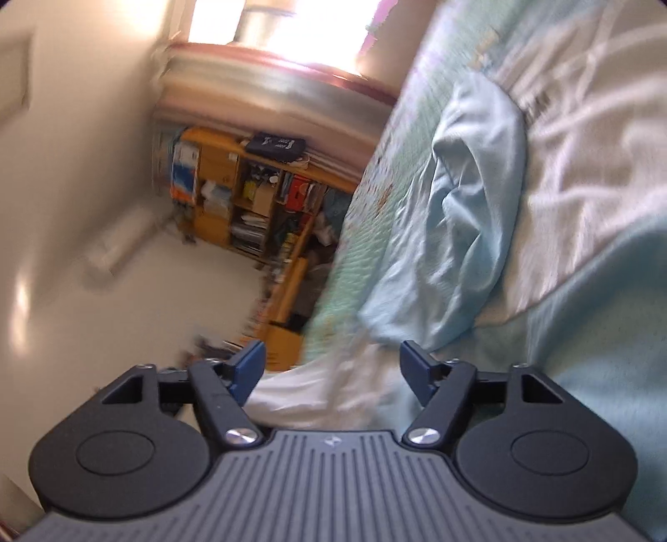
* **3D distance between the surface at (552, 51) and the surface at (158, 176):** 338.6 cm
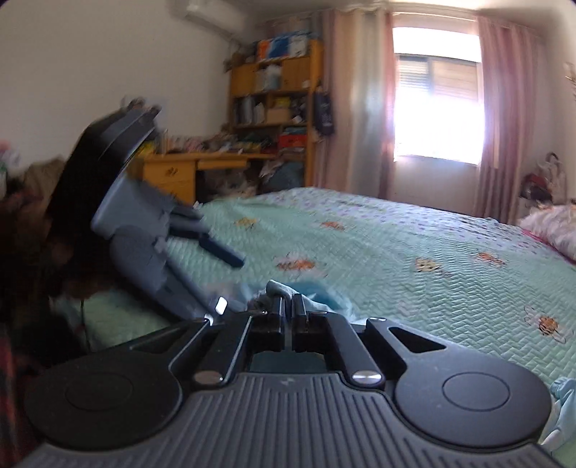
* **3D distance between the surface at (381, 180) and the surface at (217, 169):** 154.3 cm
